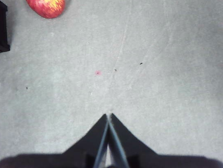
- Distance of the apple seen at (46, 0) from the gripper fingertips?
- 12.4 in
